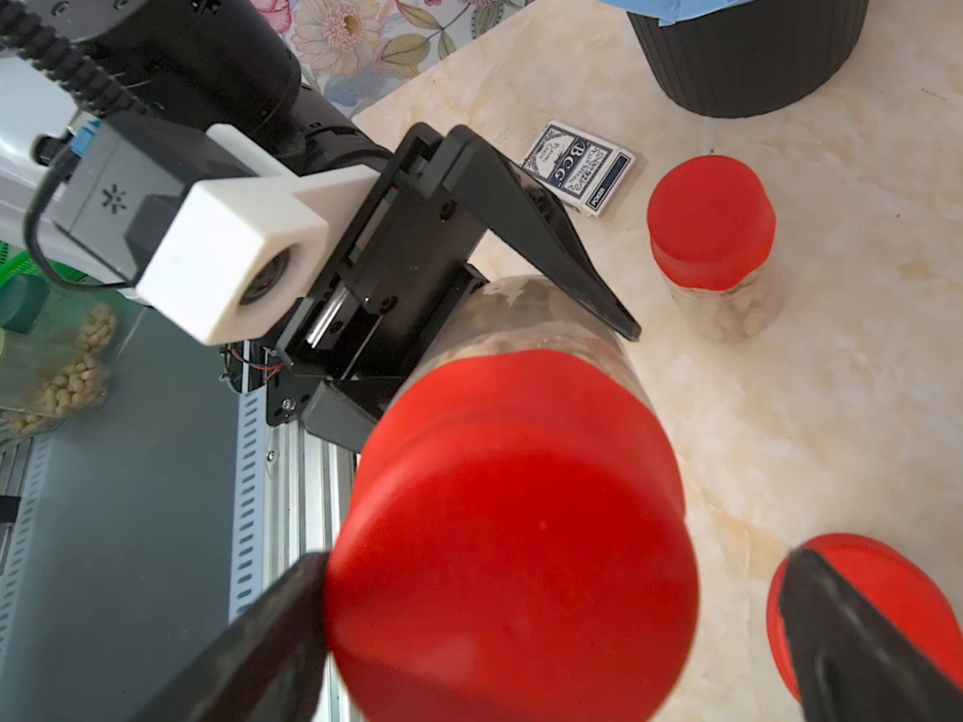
Given the gripper's current pointing direction, how far ahead of the fingertips is the red lid @ column 709, row 204? I need it in centimeters.
22.1 cm
From the fingertips, how would one move along the gripper's axes to arrive at the black bin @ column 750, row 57? I need it in centimeters.
14.0 cm right, then 5.6 cm up, then 36.1 cm forward
On which side, left or right, of the fingers is the red lid @ column 709, row 204?
Right
